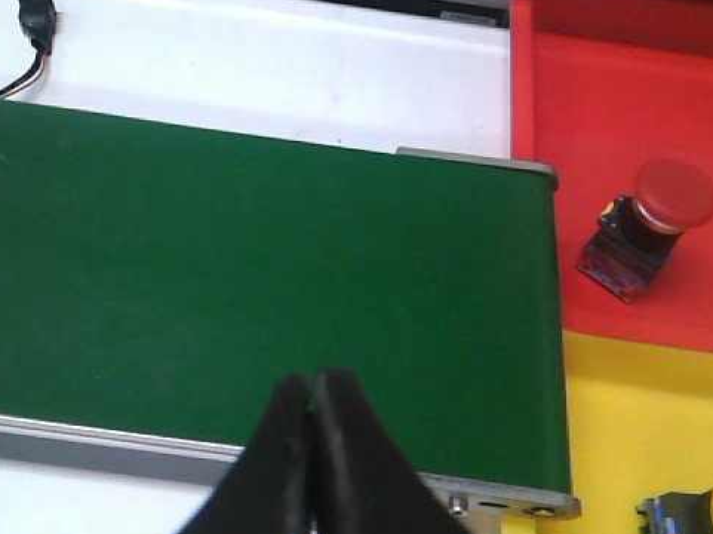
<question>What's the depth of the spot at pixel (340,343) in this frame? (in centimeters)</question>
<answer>That's 29.9 centimeters.</answer>
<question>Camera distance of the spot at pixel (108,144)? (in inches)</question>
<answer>13.0 inches.</answer>
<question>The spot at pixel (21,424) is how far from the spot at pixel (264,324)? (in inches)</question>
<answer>Approximately 3.9 inches.</answer>
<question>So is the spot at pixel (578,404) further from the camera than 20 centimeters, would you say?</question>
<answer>yes</answer>
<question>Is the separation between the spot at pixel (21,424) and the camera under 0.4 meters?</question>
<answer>yes</answer>
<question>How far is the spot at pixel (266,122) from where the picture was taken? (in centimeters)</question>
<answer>Depth: 43.6 centimeters.</answer>
